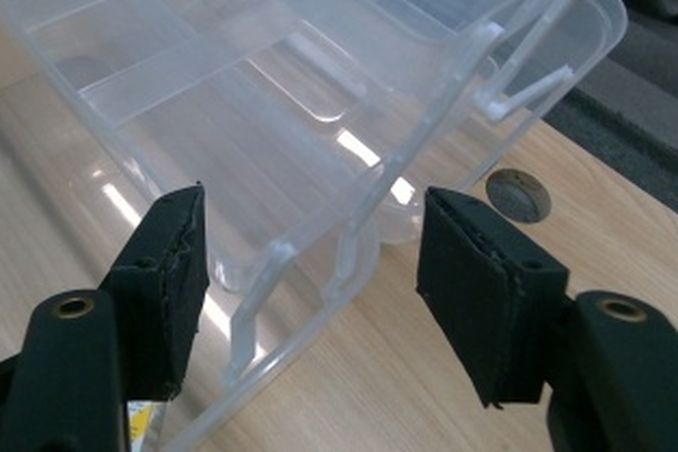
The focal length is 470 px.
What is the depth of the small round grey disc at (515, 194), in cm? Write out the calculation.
True size ≈ 5.1 cm
Endpoints: (486, 180), (549, 212)
Size in the image = √((549 − 486)² + (212 − 180)²) = 71 px
Distance from the camera = focal length × true size ÷ size in the image = 470 × 5.1 ÷ 71 = 33.8 cm
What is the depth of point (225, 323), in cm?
28.4
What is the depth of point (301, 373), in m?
0.272
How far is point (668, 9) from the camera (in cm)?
155.6
